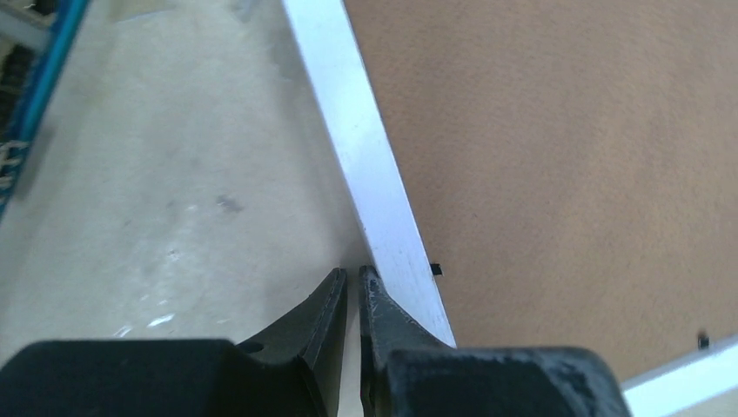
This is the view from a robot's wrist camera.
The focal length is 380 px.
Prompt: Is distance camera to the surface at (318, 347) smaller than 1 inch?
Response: no

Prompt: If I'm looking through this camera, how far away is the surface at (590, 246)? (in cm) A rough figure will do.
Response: around 16 centimeters

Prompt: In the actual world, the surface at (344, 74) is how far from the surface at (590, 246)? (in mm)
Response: around 127 millimeters

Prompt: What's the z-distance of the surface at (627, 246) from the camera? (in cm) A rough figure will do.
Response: around 16 centimeters

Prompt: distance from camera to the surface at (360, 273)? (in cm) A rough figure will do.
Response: around 14 centimeters

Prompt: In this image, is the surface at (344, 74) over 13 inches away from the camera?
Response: no

